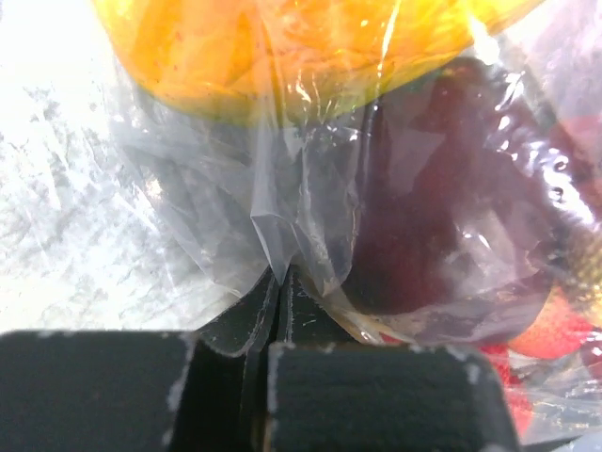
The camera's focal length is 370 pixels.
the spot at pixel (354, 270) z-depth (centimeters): 16
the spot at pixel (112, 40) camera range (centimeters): 11
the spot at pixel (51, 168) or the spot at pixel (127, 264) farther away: spot at pixel (127, 264)
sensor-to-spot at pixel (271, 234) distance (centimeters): 15
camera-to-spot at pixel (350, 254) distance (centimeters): 16
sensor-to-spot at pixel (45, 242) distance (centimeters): 13
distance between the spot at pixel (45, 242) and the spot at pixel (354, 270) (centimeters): 12
